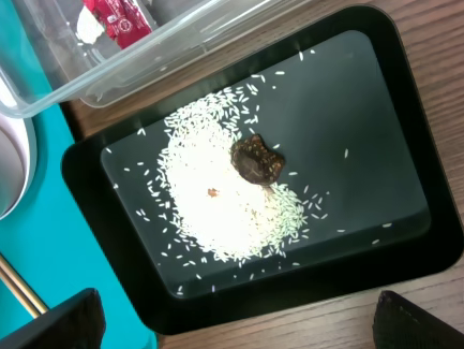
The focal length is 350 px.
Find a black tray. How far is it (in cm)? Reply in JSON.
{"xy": [341, 103], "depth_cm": 25.8}
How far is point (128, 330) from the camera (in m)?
0.376
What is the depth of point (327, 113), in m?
0.263
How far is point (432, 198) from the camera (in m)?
0.260
